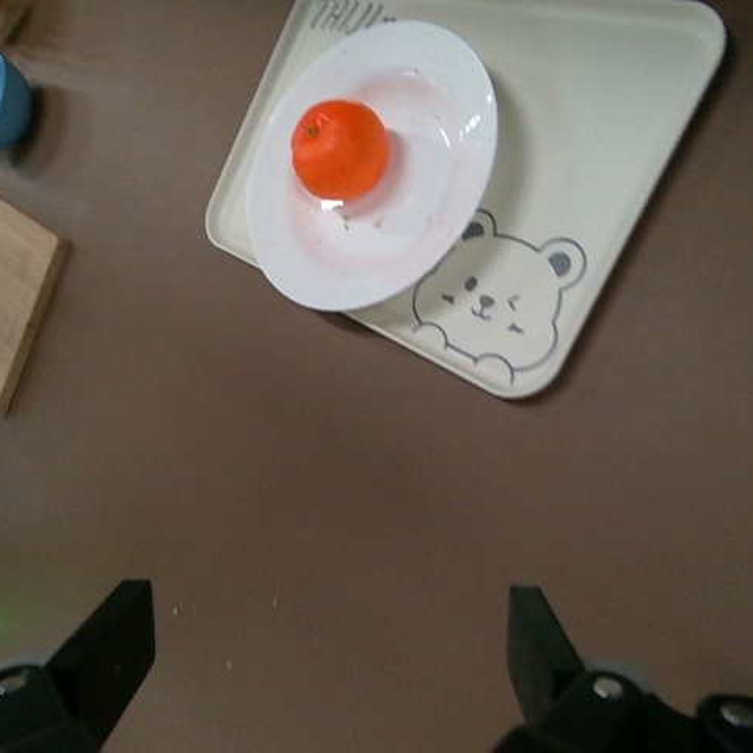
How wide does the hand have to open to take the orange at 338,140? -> It measures about 0.073 metres.
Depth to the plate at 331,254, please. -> The depth is 0.502 metres.
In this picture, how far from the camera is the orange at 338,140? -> Looks like 0.443 metres.
